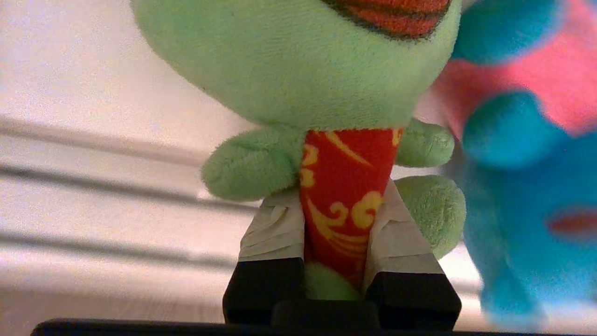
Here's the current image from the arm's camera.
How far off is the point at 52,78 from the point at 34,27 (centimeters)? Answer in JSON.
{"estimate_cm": 2.7}
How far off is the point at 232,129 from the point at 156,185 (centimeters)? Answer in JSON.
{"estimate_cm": 6.2}
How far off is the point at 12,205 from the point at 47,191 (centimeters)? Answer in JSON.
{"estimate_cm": 2.1}
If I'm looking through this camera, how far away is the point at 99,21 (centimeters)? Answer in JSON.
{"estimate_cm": 16.4}
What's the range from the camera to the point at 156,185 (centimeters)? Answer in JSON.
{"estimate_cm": 19.6}
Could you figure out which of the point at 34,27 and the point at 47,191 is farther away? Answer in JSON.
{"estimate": "point at 47,191"}
